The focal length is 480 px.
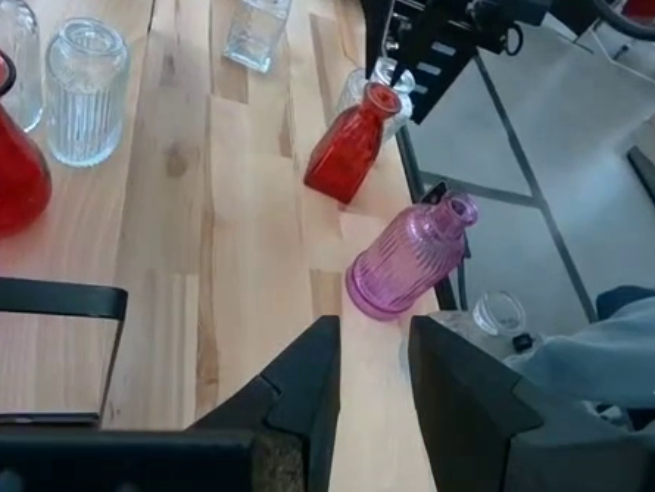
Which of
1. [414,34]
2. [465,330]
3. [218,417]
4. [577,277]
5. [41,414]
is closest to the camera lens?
[218,417]

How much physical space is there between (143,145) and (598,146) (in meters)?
3.231

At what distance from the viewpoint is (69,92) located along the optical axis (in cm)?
29.3

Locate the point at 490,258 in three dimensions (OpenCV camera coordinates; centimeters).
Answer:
(66.8, 5.1, 193.2)

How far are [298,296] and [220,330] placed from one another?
0.074 m

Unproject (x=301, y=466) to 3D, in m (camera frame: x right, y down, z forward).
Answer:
(-0.003, 0.026, 0.055)

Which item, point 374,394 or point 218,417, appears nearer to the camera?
point 218,417

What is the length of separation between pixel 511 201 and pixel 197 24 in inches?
77.67

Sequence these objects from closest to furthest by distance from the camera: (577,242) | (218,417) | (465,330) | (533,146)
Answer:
(218,417)
(465,330)
(577,242)
(533,146)

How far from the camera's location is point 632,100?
3728 millimetres

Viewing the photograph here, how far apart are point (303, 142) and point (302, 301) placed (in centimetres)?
19.0

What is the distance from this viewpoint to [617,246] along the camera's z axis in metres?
2.415

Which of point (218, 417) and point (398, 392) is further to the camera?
point (398, 392)

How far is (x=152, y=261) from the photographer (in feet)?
1.189

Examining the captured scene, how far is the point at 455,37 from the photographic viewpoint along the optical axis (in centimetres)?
80.0

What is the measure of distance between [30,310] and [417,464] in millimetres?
309

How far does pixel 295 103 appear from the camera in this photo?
53.7cm

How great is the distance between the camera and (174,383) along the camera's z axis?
0.322 metres

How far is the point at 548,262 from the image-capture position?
2.089 meters

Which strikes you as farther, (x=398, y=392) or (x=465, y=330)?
(x=398, y=392)

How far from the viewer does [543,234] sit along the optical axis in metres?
2.189

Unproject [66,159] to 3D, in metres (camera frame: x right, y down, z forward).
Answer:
(-0.177, -0.058, 0.326)

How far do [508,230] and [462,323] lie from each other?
1.886 metres
